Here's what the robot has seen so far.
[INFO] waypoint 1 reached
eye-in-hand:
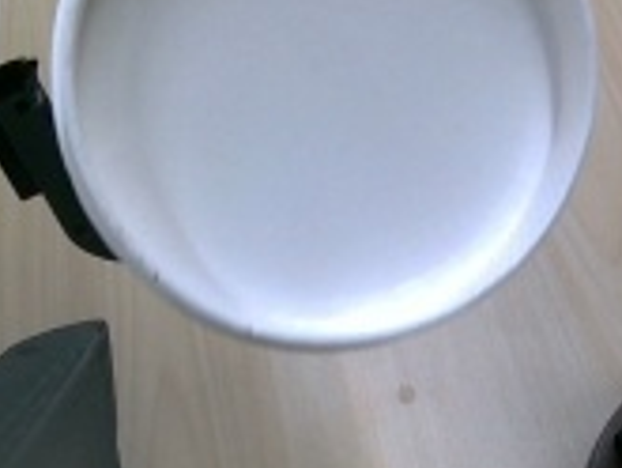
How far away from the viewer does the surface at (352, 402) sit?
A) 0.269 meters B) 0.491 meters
A
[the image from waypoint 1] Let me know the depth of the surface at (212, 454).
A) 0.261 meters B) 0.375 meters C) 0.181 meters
A
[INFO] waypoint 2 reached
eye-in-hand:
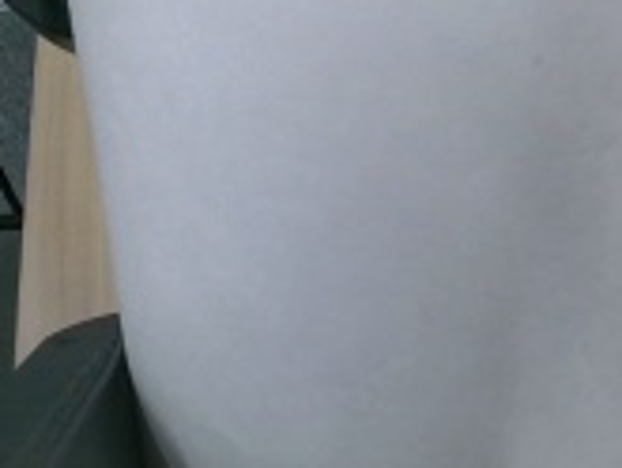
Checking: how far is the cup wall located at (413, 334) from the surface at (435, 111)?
0.015 meters
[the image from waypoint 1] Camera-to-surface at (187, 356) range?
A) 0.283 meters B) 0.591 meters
A
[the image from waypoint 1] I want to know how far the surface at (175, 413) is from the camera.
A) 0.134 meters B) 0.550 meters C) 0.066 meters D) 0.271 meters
D
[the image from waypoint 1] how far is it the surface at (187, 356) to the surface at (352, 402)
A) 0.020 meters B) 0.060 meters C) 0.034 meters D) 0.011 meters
B
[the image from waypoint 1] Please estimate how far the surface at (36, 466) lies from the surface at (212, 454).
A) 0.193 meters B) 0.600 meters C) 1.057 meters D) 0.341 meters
A
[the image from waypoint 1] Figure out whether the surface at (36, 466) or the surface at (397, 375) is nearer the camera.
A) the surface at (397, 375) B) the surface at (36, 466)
B
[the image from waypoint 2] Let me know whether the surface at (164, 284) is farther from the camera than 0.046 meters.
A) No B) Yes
B
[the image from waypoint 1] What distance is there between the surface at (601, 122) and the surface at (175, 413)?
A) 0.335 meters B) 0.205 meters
B
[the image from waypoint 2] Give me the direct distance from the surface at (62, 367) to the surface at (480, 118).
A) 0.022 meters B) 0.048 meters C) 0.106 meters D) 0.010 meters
B
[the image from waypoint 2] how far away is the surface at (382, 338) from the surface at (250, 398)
0.013 meters
